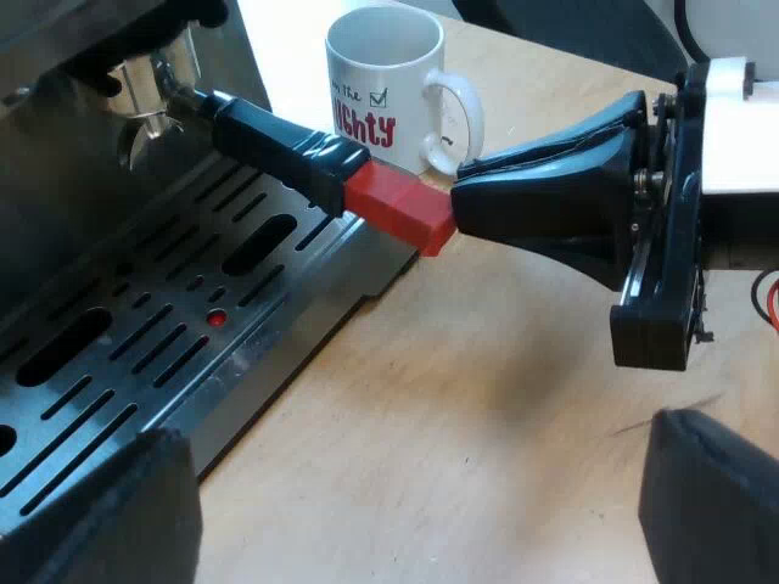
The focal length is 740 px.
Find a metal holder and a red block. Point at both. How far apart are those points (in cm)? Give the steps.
Metal holder: pixel (152, 114), depth: about 34.0 cm
Red block: pixel (402, 209), depth: about 29.4 cm
Difference in the image plane: about 12.4 cm
Depth difference = 34.0 - 29.4 = 4.6 cm
Distance = sqrt(difference in the image plane^2 + depth difference^2) = sqrt(12.4^2 + 4.6^2) = 13.2 cm
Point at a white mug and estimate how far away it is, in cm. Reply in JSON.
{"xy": [390, 85], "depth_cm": 48.0}
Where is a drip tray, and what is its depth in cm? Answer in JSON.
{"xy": [134, 353], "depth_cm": 37.5}
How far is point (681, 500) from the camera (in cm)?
10.6
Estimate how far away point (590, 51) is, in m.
1.023
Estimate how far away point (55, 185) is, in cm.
38.2
